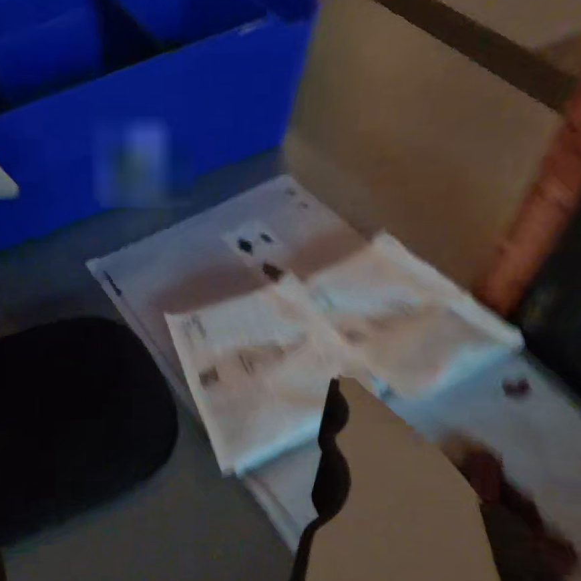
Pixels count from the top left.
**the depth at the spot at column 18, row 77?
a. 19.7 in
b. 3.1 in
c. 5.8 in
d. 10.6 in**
a. 19.7 in

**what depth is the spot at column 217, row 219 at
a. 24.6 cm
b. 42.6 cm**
b. 42.6 cm

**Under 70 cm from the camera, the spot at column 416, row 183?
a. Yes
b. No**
a. Yes

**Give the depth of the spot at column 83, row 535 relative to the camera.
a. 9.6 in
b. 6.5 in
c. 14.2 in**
a. 9.6 in

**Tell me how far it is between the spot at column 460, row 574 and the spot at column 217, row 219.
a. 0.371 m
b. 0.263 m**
a. 0.371 m

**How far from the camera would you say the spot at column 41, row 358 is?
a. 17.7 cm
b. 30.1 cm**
b. 30.1 cm

